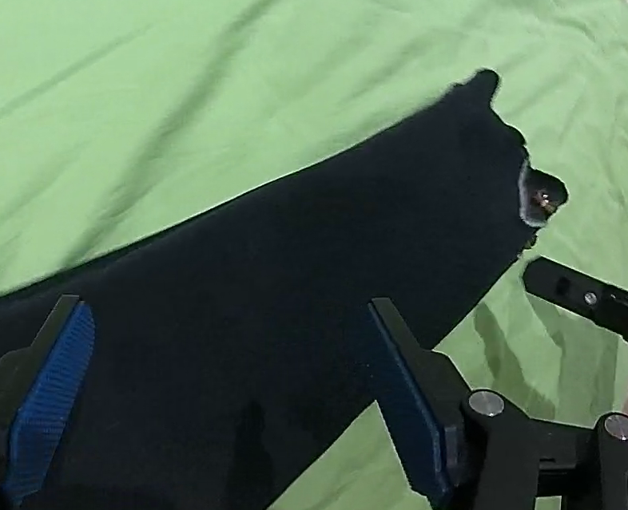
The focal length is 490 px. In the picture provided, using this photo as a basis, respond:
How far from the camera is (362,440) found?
252 millimetres

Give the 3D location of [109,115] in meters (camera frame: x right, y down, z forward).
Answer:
(-0.088, -0.059, 0.193)

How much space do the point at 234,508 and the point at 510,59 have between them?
0.357 meters

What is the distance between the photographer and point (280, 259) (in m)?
0.219

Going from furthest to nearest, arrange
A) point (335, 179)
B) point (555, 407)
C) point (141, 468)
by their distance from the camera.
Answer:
point (555, 407) → point (335, 179) → point (141, 468)

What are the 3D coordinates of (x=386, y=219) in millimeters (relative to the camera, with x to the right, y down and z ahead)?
(37, -17, 247)

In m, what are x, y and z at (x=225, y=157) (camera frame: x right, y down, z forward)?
(-0.040, -0.044, 0.216)

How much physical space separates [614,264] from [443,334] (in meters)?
0.230

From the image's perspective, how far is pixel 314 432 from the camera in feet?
0.739

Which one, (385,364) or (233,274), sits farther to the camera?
(233,274)

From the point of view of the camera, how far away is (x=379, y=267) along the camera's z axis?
24.2 cm

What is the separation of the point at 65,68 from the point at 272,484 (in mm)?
216

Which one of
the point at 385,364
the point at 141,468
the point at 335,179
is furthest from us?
the point at 335,179

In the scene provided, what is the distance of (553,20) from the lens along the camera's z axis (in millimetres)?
400

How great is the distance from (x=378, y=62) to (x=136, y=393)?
22.1cm

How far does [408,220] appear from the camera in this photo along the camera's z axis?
25.2cm

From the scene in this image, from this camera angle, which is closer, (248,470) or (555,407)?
(248,470)

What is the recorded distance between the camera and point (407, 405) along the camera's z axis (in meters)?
0.089

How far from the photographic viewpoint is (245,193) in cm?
21.9

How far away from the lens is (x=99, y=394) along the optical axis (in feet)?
0.575

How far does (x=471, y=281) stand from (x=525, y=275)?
0.301 ft

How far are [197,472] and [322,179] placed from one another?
14.7 centimetres

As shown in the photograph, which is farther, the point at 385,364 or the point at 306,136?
the point at 306,136
